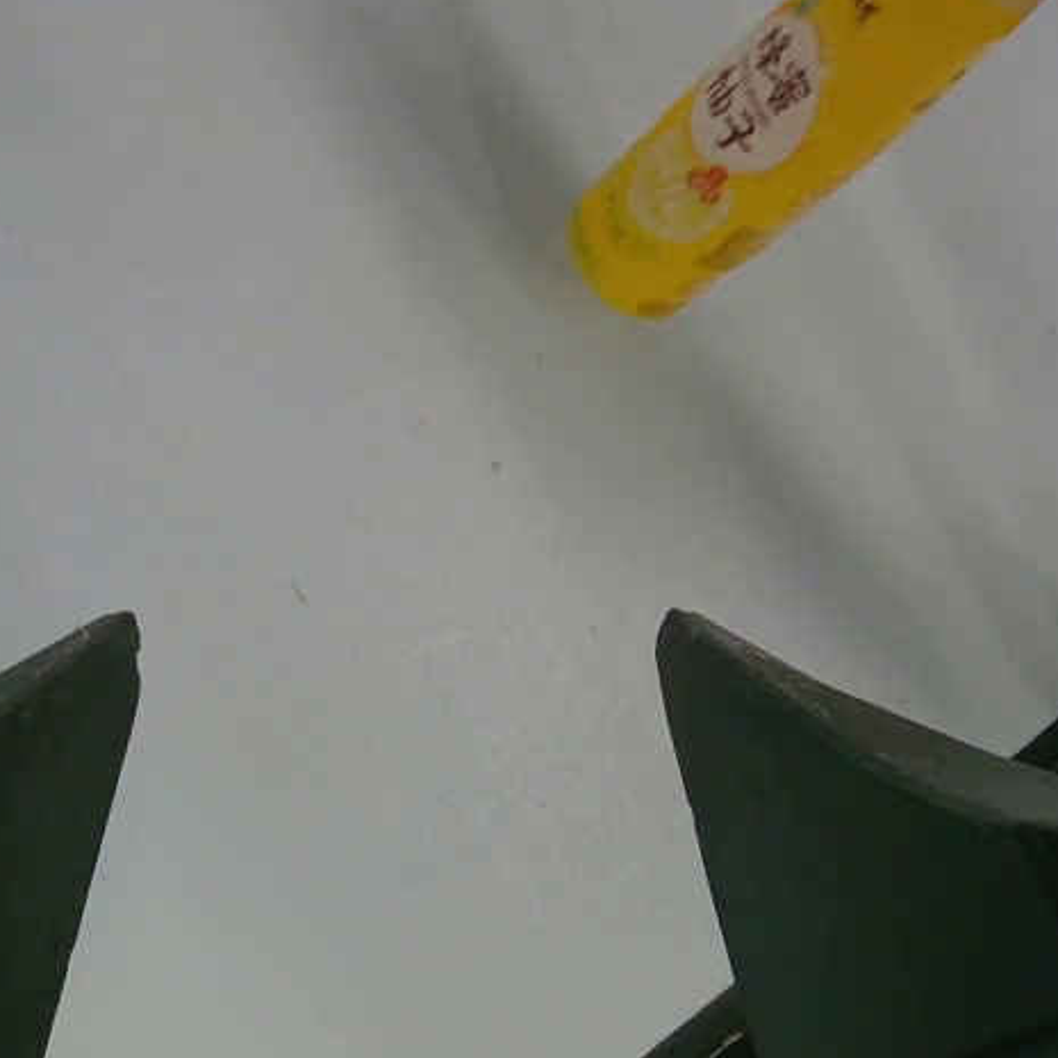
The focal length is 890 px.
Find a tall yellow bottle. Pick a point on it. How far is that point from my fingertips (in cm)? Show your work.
Where the fingertips would meet: at (397, 629), depth ≈ 14.9 cm
Tall yellow bottle: at (838, 71), depth ≈ 30.3 cm
Ahead = object depth - fingertip depth = 30.3 - 14.9 = 15.4 cm
Right of the fingertips ≈ 15.0 cm
Down from the fingertips ≈ -17.3 cm
Total distance = √(ahead² + right² + down²) = √(15.4² + 15.0² + (-17.3)²) = 27.6 cm
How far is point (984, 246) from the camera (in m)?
0.499
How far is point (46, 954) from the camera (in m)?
0.113
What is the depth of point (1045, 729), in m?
0.453
